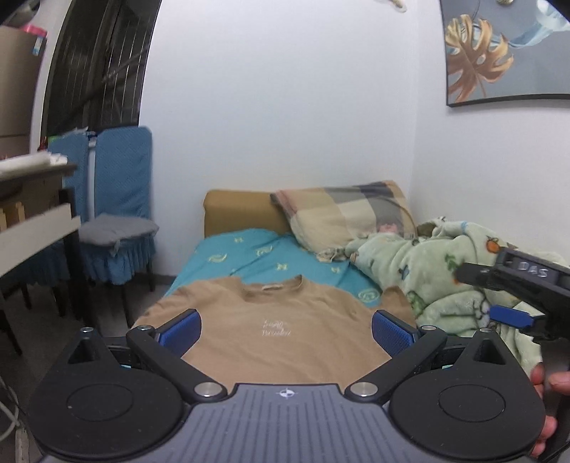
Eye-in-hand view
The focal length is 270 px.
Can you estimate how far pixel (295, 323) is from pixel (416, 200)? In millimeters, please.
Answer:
~1133 mm
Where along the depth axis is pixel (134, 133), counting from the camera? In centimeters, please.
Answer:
~113.5 cm
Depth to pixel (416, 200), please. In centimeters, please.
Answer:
~135.9 cm
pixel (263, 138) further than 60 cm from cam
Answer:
yes
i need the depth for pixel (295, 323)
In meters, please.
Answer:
~0.597 m
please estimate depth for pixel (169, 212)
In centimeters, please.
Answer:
~133.0 cm
